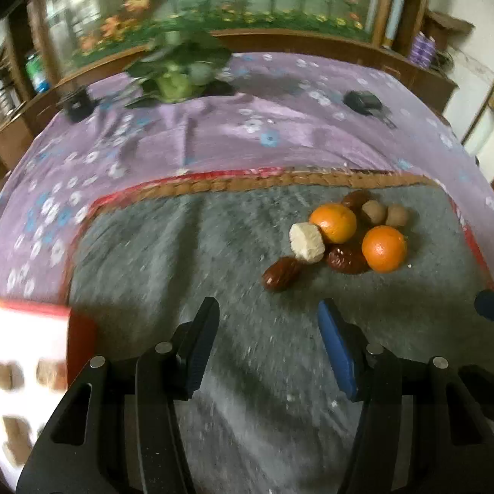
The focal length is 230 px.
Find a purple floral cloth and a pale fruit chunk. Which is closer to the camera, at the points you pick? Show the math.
Purple floral cloth: at (286, 115), depth ≈ 24.4 cm
Pale fruit chunk: at (307, 244), depth ≈ 14.8 cm
Comparison: 14.8 < 24.4
Closer to the camera: pale fruit chunk
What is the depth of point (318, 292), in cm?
15.5
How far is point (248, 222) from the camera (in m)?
0.174
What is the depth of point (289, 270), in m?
0.146
